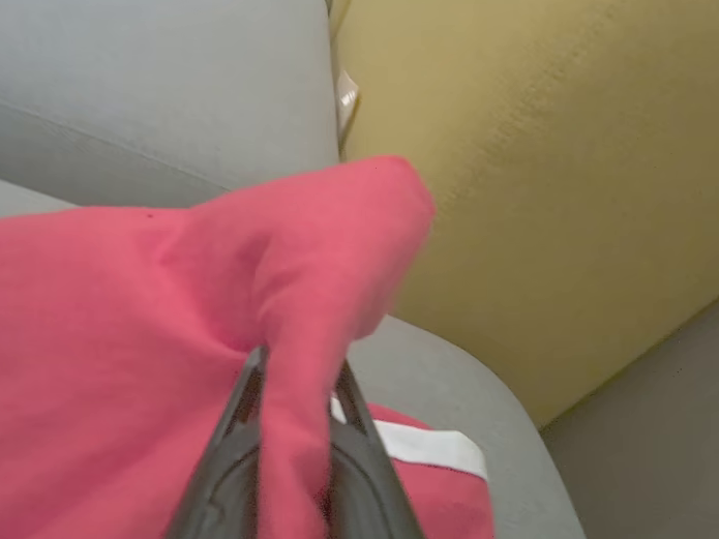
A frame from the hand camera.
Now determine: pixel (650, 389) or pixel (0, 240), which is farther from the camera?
Pixel (650, 389).
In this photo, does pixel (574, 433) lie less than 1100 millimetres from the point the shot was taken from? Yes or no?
Yes.
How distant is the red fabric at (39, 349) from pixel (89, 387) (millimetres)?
19 millimetres.
